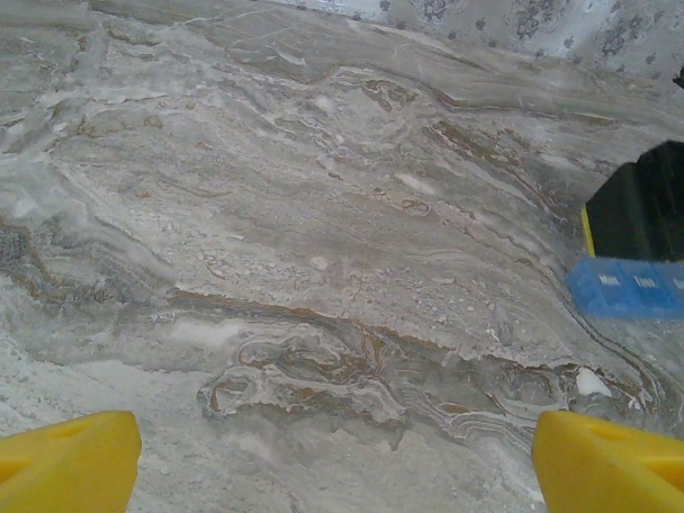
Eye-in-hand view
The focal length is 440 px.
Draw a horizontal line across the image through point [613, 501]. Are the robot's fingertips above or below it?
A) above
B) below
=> A) above
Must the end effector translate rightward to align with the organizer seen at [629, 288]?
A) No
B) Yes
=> B) Yes
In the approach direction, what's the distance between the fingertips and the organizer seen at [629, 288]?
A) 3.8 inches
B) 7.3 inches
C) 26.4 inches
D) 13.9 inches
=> B) 7.3 inches
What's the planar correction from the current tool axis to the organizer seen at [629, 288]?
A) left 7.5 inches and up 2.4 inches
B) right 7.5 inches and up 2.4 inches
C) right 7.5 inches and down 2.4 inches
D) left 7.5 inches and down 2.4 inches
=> C) right 7.5 inches and down 2.4 inches
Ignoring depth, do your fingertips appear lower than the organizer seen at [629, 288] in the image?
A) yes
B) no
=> A) yes
